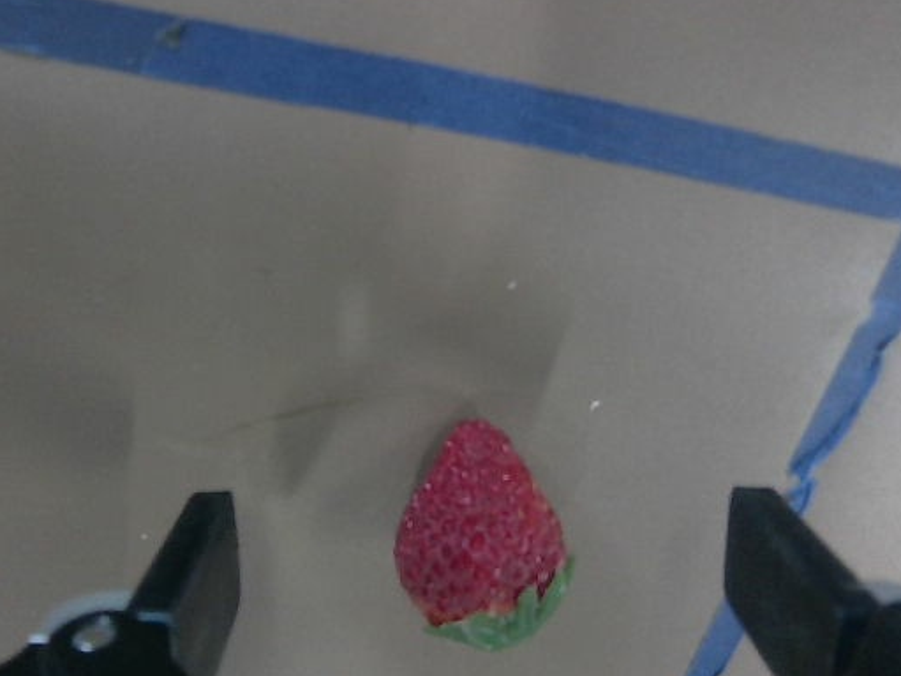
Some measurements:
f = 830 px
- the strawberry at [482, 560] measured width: 3 cm
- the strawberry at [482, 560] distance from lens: 14 cm
